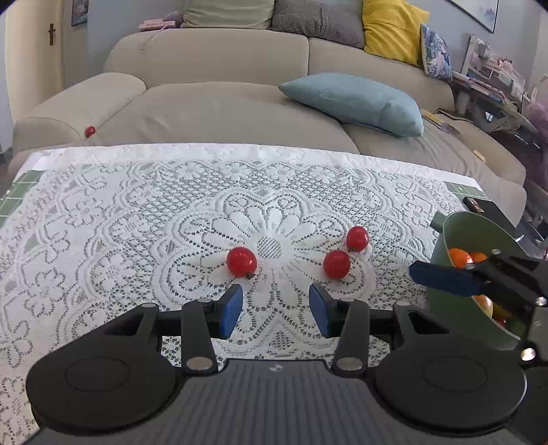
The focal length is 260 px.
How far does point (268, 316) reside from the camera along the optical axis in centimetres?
22.9

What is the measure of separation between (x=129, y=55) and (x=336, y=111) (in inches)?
38.88

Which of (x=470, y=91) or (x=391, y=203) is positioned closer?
(x=391, y=203)

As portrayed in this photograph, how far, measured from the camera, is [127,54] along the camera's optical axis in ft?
2.737

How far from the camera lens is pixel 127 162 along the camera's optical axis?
0.402 m

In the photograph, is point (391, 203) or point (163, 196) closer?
point (163, 196)

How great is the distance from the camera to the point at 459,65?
1.160 metres

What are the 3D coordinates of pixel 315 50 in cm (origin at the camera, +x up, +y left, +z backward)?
(85.2, -19.0, -99.8)

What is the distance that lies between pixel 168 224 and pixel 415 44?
155.7 centimetres

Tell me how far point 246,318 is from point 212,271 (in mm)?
65

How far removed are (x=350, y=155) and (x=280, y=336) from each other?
431 mm

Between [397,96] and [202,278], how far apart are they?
76.4cm

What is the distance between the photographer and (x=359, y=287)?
26.9 cm

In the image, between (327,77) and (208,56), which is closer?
(327,77)

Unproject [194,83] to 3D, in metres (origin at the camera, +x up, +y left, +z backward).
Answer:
(0.604, 0.337, -0.903)

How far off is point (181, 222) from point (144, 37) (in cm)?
115.0

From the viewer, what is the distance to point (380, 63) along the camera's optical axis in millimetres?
1040

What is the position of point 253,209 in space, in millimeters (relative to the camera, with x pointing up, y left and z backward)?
(26, 30, -340)

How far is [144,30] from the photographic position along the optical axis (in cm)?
85.4

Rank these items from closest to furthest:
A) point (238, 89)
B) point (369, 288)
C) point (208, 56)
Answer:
1. point (369, 288)
2. point (238, 89)
3. point (208, 56)

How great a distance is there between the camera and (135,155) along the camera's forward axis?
420 mm

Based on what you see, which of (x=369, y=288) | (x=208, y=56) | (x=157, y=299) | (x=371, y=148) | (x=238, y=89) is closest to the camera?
(x=157, y=299)

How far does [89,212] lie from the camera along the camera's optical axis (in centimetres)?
29.4
